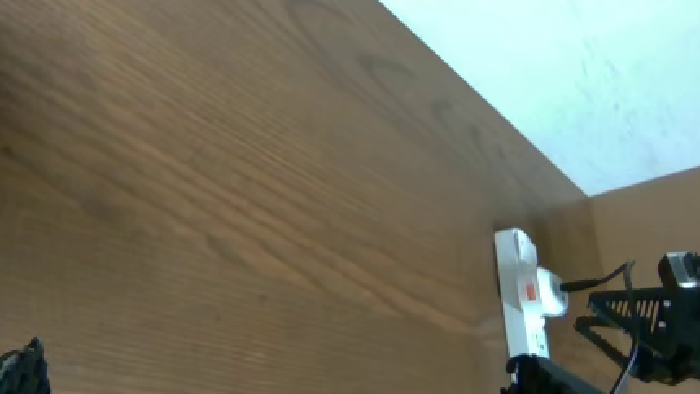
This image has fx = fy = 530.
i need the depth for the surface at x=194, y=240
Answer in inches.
roughly 12.3 inches
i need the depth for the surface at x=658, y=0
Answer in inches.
roughly 25.2 inches
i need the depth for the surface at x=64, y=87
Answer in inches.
roughly 10.6 inches
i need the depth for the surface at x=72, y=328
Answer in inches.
roughly 9.5 inches
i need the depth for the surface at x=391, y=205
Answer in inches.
roughly 19.9 inches
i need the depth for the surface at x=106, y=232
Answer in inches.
roughly 10.5 inches
